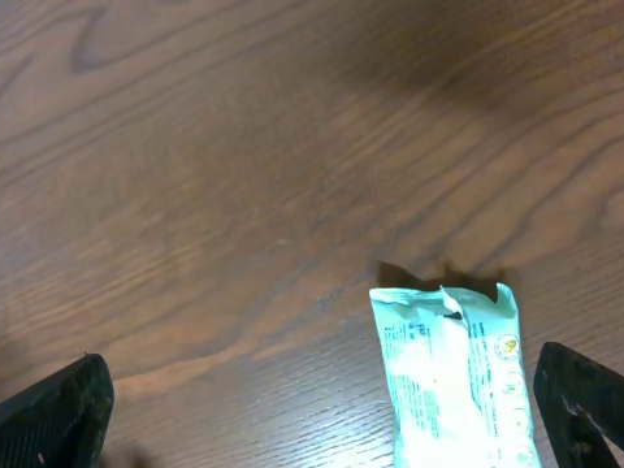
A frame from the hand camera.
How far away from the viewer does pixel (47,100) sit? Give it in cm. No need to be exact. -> 33
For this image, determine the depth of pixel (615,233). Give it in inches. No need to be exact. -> 9
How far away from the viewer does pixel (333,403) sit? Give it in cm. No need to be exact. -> 26
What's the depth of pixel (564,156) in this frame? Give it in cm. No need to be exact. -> 23
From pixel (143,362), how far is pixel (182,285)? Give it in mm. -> 63
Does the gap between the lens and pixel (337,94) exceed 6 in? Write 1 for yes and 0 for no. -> 1
